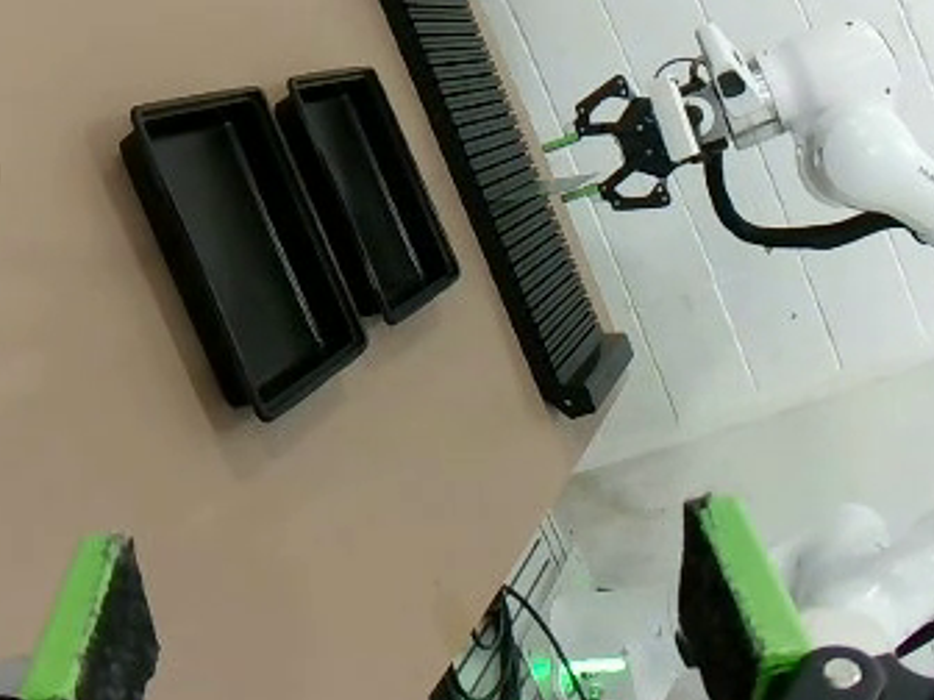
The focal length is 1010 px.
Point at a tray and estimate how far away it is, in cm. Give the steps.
Position in the image: (207, 159)
Opposite edges: (183, 102), (307, 393)
Size in the image = √((307 - 183)² + (393 - 102)²) = 316 px
Actual size ≈ 18.9 cm
Distance from the camera = focal length × actual size / size in the image = 1010 × 18.9 / 316 = 60.4 cm
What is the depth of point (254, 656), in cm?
50.2
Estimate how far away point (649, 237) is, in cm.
215.3
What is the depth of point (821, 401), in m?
1.982
